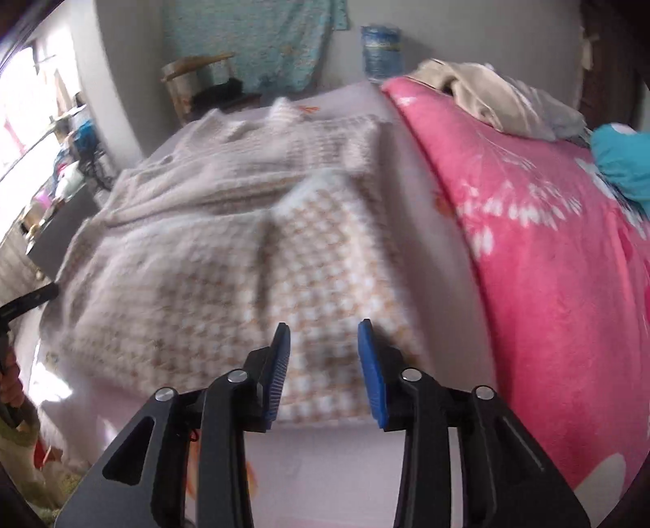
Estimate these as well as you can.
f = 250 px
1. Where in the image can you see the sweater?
228,260
